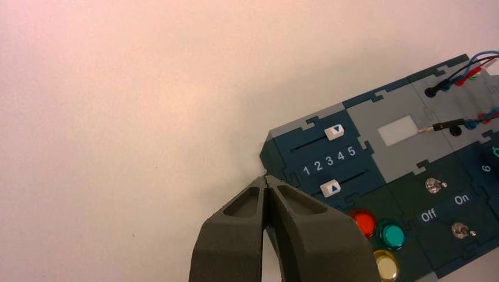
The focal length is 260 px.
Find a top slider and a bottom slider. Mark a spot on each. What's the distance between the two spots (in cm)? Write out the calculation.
Top slider: at (334, 132), depth: about 28.8 cm
Bottom slider: at (330, 187), depth: about 27.0 cm
Offset in the image plane: about 6.0 cm
Depth offset = 28.8 - 27.0 = 1.8 cm
Total distance = sqrt(offset in the image plane^2 + depth offset^2) = sqrt(6.0^2 + 1.8^2) = 6.3 cm
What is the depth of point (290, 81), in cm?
41.3
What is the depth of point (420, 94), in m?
0.325
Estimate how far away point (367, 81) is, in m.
0.423
